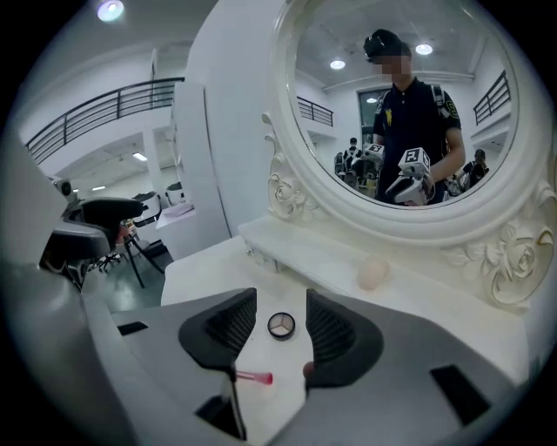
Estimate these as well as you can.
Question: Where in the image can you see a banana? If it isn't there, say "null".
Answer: null

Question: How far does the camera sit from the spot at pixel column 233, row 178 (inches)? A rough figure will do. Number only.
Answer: 30

